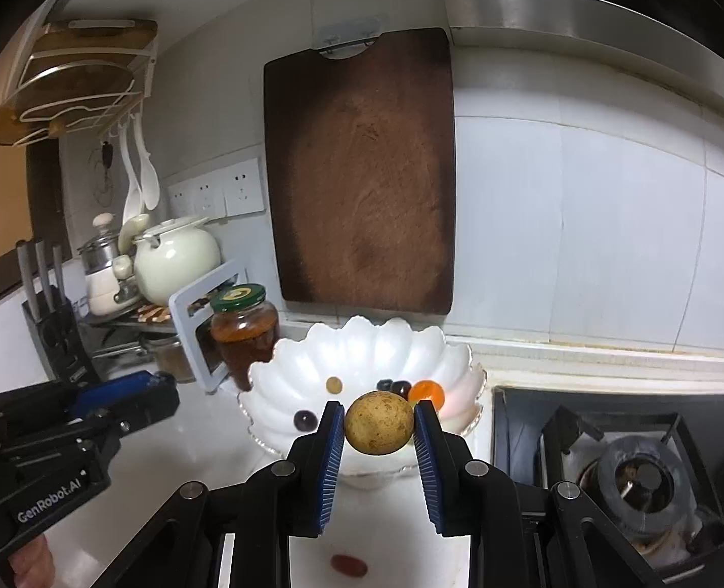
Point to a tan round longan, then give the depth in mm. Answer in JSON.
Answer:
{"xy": [379, 422], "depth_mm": 106}

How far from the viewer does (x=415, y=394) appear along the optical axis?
345 mm

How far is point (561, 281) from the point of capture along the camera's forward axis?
0.367 meters

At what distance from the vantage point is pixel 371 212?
397mm

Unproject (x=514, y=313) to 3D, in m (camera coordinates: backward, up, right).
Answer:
(-0.409, -0.024, 0.218)

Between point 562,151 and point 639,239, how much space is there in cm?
16.4

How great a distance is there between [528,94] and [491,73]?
53mm

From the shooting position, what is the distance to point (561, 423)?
0.251m

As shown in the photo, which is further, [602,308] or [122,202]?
[122,202]

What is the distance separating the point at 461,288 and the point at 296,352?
0.250 m

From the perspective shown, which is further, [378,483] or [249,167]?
[249,167]

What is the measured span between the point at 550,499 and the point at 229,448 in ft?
1.227

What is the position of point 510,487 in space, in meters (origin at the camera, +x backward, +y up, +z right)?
(-0.060, -0.048, 0.037)

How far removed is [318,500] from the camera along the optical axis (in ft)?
0.216

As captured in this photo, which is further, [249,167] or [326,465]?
[249,167]

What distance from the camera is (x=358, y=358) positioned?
0.454 m

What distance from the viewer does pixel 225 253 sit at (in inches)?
21.55

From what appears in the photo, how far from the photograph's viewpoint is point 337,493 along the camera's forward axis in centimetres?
26.6
